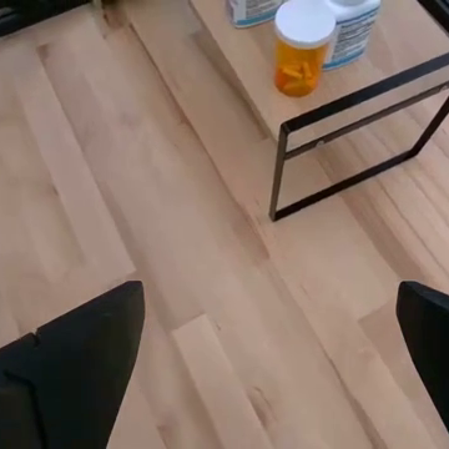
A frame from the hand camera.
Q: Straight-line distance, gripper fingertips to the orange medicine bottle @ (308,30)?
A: 9.9 inches
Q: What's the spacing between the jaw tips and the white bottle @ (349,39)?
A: 11.7 inches
